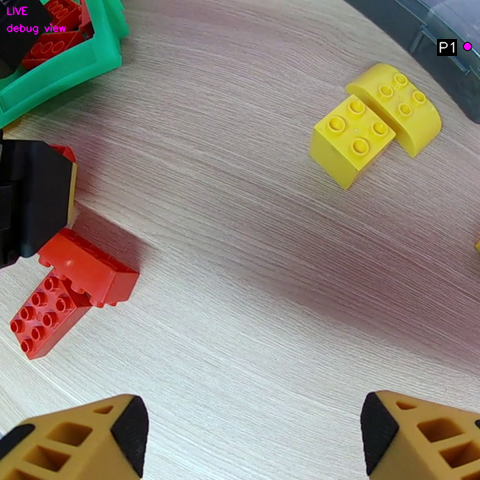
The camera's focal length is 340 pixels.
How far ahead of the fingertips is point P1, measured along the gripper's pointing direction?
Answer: About 11.4 centimeters.
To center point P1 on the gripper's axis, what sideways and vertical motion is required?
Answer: Needs 12.7 centimeters right and 13.1 centimeters up to point at point P1.
